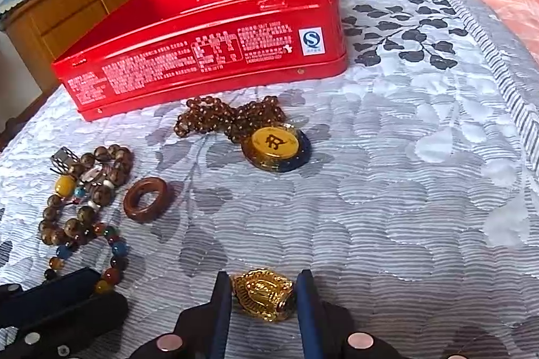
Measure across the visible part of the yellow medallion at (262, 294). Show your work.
Actual size: about 2.0 cm
Endpoints: (262, 269), (262, 319)
Apparent size = 319 - 269 = 50 px
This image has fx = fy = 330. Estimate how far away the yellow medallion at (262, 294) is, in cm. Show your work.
Depth = focal length * actual size / apparent size = 330 * 2.0 / 50 = 13.2 cm
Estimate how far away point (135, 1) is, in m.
0.348
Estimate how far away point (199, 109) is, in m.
0.211
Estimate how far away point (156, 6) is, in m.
0.381
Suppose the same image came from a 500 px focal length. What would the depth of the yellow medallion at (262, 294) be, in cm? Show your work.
Depth = focal length * actual size / apparent size = 500 * 2.0 / 50 = 20.0 cm
